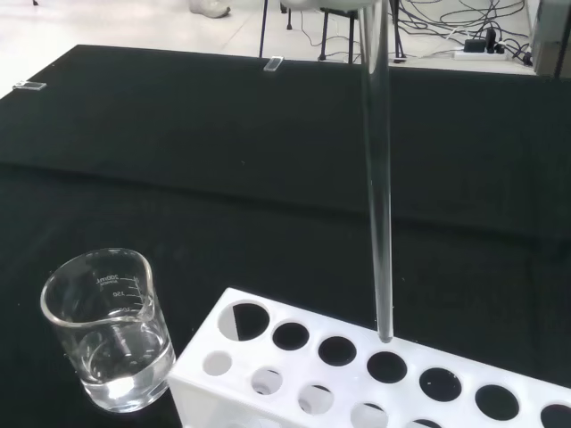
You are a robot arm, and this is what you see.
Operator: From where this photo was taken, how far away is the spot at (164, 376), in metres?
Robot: 0.388
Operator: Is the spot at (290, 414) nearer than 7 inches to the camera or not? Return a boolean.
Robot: False
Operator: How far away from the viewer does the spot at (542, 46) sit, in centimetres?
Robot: 215.0
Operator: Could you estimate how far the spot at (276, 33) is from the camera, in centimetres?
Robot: 269.9
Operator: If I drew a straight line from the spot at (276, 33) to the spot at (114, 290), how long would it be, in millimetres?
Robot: 2498
